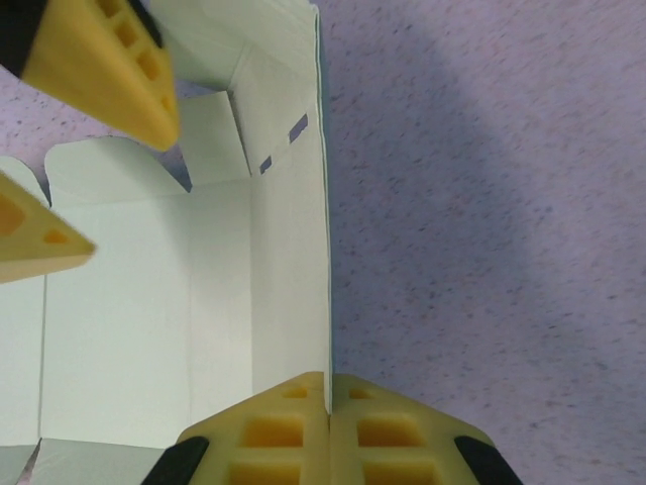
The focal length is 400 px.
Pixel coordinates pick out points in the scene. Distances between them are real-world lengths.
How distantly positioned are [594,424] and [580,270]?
100 millimetres

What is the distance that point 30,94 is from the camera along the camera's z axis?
273 mm

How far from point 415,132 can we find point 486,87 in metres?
0.067

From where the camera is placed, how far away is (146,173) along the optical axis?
0.208m

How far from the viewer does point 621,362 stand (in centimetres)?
25.9

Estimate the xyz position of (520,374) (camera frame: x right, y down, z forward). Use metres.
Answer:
(0.127, 0.083, 0.254)

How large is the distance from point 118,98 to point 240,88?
57mm

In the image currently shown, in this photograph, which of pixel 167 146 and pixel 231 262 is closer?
pixel 167 146

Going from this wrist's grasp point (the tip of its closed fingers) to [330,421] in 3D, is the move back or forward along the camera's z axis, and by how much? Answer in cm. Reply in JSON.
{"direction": "back", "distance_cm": 2.5}

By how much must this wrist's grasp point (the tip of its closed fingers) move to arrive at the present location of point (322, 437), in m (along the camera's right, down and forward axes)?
(-0.002, -0.004, -0.029)

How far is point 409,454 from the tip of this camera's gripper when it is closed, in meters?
0.035

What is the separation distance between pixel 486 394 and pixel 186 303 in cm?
19.2

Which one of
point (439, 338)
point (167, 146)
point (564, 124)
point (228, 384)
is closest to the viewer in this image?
point (167, 146)

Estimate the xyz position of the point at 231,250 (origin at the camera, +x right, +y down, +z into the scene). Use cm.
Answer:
(-5.0, 0.2, 21.1)

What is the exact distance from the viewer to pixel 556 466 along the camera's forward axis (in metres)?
0.245

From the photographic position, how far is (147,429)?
0.683 ft

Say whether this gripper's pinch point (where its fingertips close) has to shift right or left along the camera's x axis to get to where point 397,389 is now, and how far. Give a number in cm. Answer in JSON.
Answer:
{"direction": "right", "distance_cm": 4.4}

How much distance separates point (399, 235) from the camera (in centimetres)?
26.7

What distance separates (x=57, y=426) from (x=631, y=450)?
0.342 metres

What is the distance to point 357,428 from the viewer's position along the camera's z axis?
7.0 centimetres

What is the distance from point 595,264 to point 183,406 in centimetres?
27.9

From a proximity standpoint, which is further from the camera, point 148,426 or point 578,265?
point 578,265

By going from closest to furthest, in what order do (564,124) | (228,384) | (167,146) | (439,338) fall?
(167,146) < (228,384) < (439,338) < (564,124)

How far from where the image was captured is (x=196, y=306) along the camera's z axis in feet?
0.690

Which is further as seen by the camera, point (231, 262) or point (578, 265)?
point (578, 265)

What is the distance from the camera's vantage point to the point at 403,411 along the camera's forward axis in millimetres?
72

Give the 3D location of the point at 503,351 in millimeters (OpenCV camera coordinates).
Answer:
(117, 68, 256)
